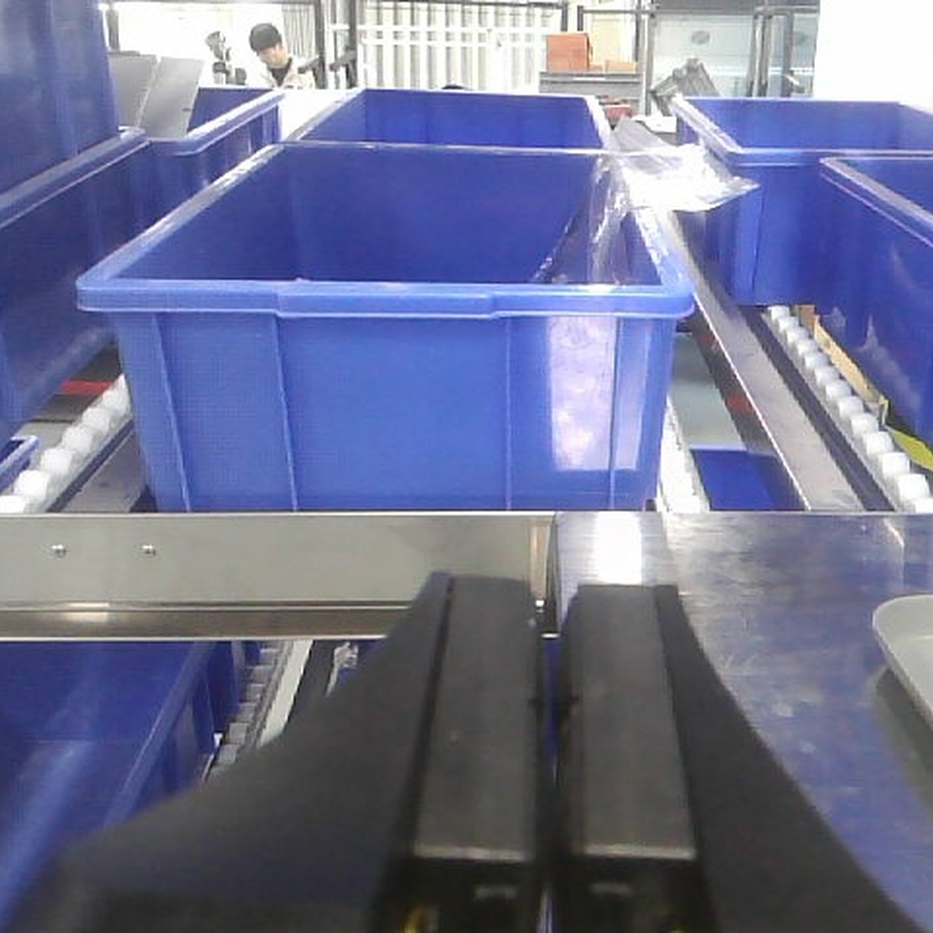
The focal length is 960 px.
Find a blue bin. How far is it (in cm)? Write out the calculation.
Location: (343, 335)
Endpoints: (115, 328), (675, 325)
Apparent span = √((675 - 115)² + (328 - 325)²) = 560 px
Real span ≈ 33.1 cm
Distance from the camera = focal length · real span / apparent span = 960 · 33.1 / 560 = 56.7 cm
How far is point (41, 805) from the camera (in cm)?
97.3
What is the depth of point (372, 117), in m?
1.397
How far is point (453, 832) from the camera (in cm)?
7.3
